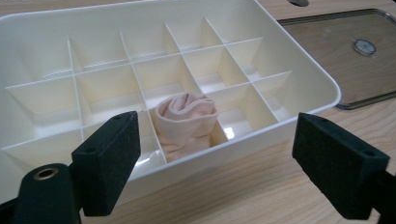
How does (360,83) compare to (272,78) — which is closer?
(272,78)

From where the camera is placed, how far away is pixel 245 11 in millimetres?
289

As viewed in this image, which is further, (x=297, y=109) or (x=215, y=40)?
(x=215, y=40)

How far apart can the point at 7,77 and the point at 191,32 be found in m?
0.22

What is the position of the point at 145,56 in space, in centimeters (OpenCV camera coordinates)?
(-7.4, -7.8, 29.3)

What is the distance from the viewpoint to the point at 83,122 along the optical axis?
184mm

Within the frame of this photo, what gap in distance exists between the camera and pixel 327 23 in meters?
0.41

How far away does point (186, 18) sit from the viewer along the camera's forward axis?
281 mm

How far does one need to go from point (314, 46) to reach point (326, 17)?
113mm

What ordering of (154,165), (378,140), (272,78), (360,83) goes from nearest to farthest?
1. (154,165)
2. (272,78)
3. (378,140)
4. (360,83)

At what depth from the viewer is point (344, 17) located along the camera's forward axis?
425 millimetres

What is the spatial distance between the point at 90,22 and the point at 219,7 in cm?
16.6

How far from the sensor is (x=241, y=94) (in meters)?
0.24

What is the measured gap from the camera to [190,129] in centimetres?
18.2

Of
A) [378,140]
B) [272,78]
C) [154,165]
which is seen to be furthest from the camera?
[378,140]

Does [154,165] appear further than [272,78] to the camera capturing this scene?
No

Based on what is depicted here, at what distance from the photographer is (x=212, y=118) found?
186 millimetres

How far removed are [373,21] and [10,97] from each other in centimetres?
61.0

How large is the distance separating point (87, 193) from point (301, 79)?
0.24 m

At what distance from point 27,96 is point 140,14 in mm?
150

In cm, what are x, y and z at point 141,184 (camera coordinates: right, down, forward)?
(-4.2, 5.4, 15.6)

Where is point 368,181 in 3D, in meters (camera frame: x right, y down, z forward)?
(0.051, 0.021, 0.063)

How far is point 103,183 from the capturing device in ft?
0.21
